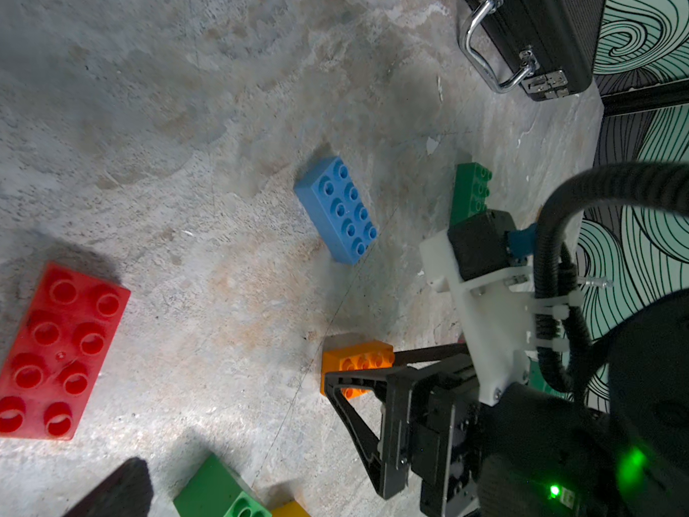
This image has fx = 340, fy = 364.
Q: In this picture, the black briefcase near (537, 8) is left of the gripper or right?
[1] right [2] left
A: 1
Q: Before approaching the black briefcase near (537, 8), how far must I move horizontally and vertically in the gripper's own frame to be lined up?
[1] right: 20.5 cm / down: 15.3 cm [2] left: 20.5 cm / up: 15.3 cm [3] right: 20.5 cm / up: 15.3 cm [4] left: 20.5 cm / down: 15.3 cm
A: 3
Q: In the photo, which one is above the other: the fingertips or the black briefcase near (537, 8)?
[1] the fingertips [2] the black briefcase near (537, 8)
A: 2
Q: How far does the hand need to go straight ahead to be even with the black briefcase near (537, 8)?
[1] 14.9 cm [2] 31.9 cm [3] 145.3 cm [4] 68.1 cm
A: 2
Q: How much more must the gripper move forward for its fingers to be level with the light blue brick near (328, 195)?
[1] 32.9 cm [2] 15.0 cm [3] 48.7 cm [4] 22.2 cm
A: 2
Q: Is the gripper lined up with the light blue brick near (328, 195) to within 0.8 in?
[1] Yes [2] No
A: 2
